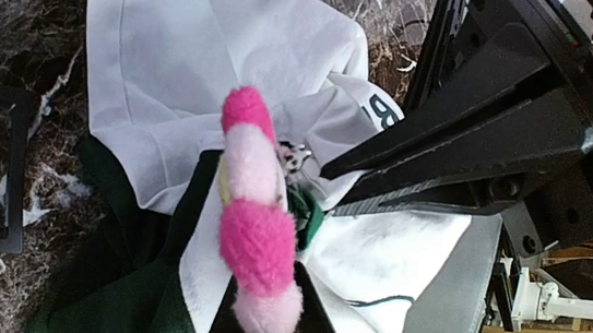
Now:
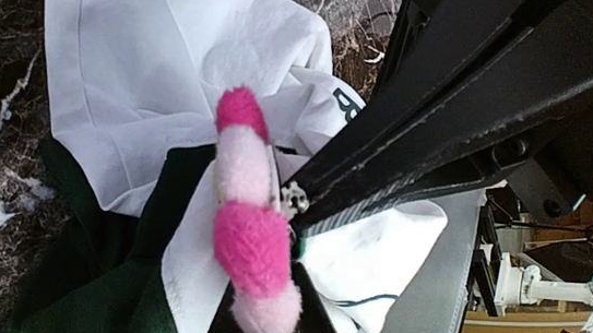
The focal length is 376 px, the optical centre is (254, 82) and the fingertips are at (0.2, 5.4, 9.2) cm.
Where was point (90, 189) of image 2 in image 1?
[129, 187]
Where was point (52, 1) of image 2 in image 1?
out of view
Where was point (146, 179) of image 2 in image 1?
[183, 179]
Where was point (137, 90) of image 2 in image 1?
[176, 89]
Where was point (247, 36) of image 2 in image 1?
[287, 41]
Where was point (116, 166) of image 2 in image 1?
[156, 164]
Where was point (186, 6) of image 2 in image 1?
[228, 8]
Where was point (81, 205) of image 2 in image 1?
[119, 203]
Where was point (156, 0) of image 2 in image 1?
[199, 1]
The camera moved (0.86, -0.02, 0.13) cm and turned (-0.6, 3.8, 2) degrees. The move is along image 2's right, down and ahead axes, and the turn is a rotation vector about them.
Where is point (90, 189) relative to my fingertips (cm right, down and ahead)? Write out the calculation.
Same point in image 1: (129, 187)
Lens distortion: too large to triangulate
Estimated depth ≈ 14.3 cm
Right of the camera ≈ -6.9 cm
Down from the camera ≈ 4.5 cm
From the fingertips = (right, down, depth) − fingertips = (-6.9, 4.5, 14.3) − (0.2, 5.4, 9.2) = (-7.1, -0.9, 5.1) cm
Between the fingers? no
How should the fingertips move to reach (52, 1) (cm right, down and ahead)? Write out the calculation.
Same point in image 1: out of view, so can't triangulate
Estimated depth ≈ 16.8 cm
Right of the camera ≈ -10.2 cm
Down from the camera ≈ -4.1 cm
From the fingertips = (right, down, depth) − fingertips = (-10.2, -4.1, 16.8) − (0.2, 5.4, 9.2) = (-10.4, -9.5, 7.6) cm
Between the fingers? no
